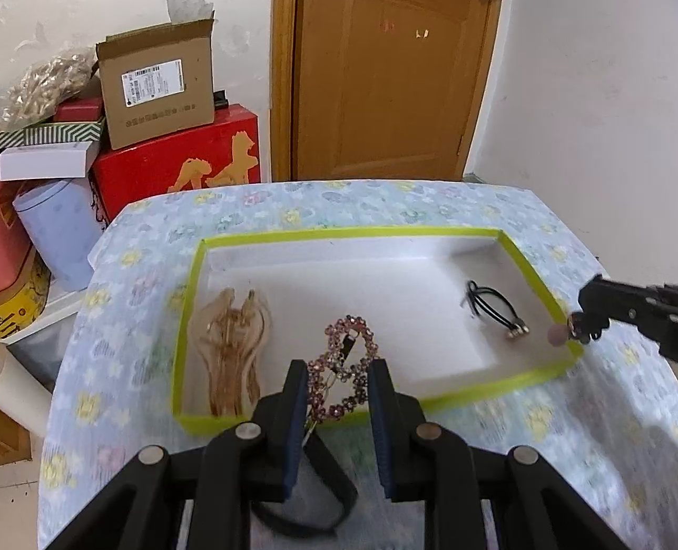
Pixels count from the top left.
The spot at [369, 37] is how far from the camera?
About 76.9 cm
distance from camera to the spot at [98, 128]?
About 44.6 cm
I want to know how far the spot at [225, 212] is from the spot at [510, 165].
About 134.0 cm
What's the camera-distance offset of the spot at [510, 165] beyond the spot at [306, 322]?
About 101.0 cm
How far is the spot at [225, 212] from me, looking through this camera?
About 33.1 cm
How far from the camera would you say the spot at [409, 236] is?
About 27.9 cm
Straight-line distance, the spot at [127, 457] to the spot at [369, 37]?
About 105.2 cm
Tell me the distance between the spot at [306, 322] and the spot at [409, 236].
About 11.8 cm
